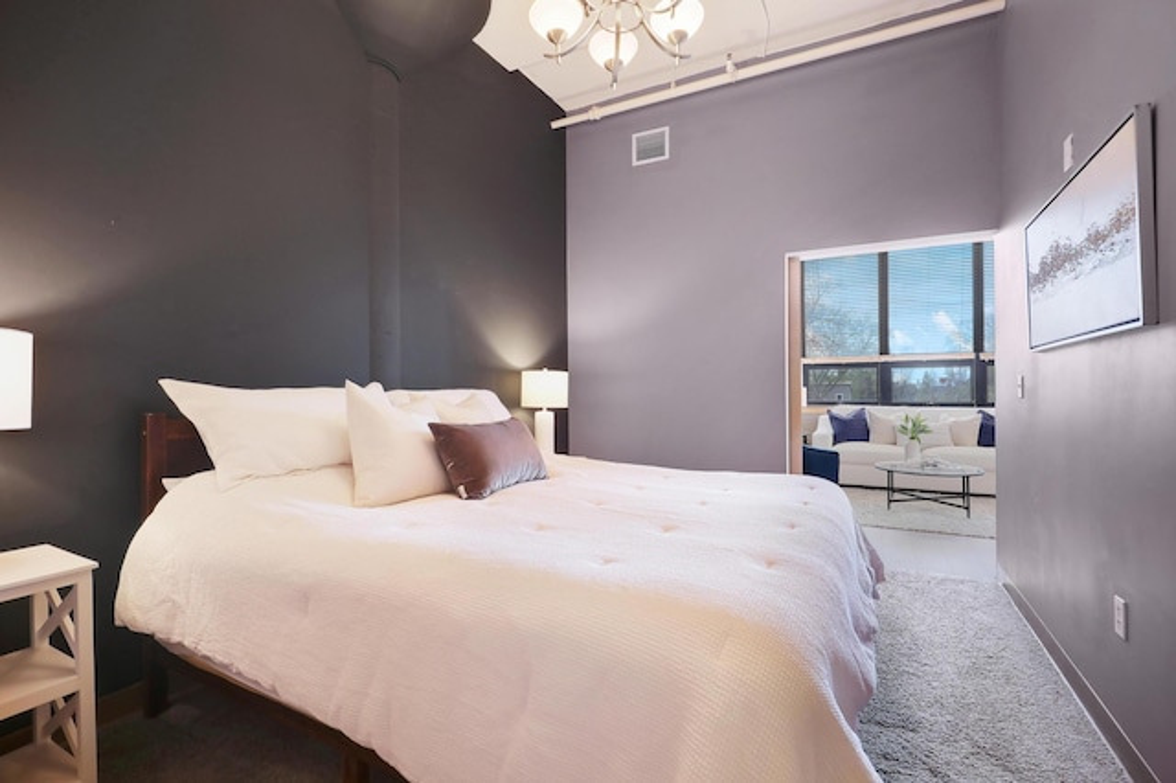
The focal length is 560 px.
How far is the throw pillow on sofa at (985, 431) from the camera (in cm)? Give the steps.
Edges: (986, 411), (986, 447)
True size ≈ 36.4 cm
Size in pixels = 447 - 411 = 36 px
Distance = focal length × true size / size in pixels = 560 × 36.4 / 36 = 566.2 cm
